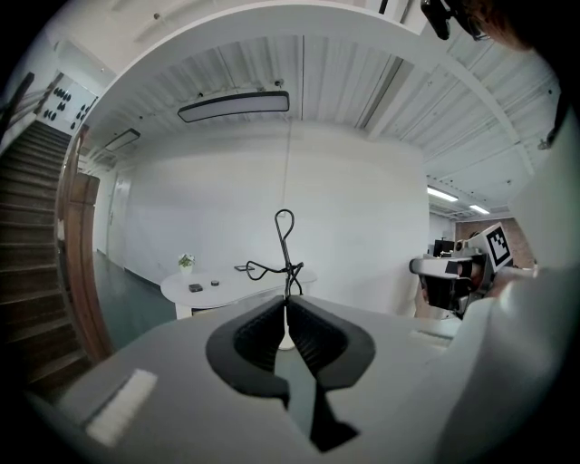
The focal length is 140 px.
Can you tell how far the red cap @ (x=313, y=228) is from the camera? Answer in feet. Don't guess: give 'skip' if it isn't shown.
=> skip
distance camera the surface at (x=202, y=198)
Answer in feet.
=> Somewhere near 5.2 feet.
Locate any table and estimate the distance from the camera (feet). Don't guess: give 'skip' if it isn't shown.
=> (x=238, y=287), 2.6 feet
